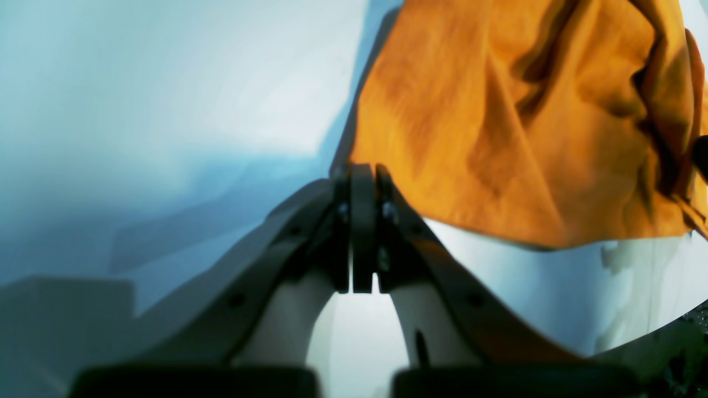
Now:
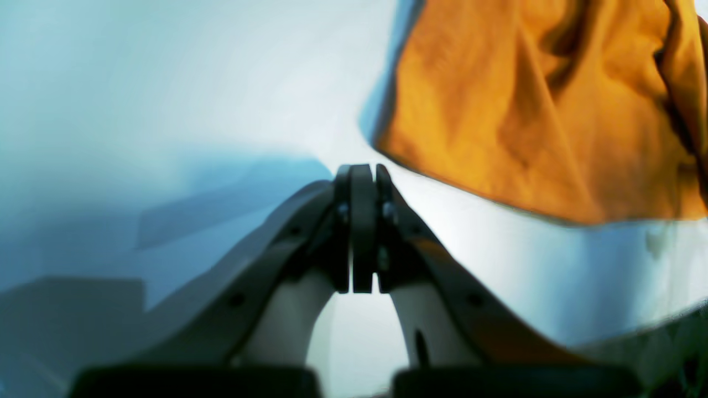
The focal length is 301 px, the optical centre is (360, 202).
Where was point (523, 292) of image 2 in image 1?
hidden
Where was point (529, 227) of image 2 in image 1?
[498, 252]
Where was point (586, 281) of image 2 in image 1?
[555, 302]
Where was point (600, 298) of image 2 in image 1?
[569, 317]
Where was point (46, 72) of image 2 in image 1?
out of view
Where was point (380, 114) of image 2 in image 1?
[343, 144]
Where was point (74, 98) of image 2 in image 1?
out of view
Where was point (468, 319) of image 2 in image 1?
on the gripper
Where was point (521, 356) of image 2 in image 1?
on the gripper
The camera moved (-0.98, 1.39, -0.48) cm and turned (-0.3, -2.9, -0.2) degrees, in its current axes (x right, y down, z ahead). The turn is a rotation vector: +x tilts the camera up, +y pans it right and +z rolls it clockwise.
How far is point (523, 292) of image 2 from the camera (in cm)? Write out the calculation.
In image 1: hidden, so can't triangulate
Depth by eye: about 17.6 cm
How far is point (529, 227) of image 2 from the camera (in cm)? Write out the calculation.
In image 1: (498, 252)
Lens distortion: small
Corrected for the turn = (498, 252) rotated by (0.3, 2.9, 0.2) degrees = (517, 252)
Shift in y = 252 - 227 = 25 px
Pixels from centre = 252 - 202 = 50 px
Depth = (focal length * move down - pixels from centre * move ahead) / shift = (301 * 1.39 - 50 * (-0.48)) / 25 = (418.39 - (-24)) / 25 = 442.39 / 25 = 17.7 cm
